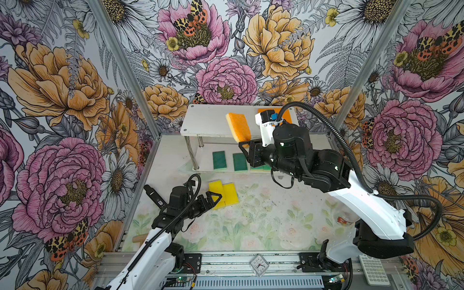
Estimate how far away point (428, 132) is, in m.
0.654
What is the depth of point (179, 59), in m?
0.917
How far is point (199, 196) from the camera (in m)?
0.727
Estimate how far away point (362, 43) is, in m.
0.864
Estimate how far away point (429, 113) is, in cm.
64.9
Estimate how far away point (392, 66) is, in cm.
80.6
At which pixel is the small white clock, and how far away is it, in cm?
(258, 264), 73.6 cm
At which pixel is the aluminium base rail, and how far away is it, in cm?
(220, 271), 74.4 cm
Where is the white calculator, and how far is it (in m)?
(372, 272), 0.717 m
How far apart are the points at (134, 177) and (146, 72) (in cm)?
56.4
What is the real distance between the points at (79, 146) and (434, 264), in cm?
131.0
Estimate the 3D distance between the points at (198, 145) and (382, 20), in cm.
105.6
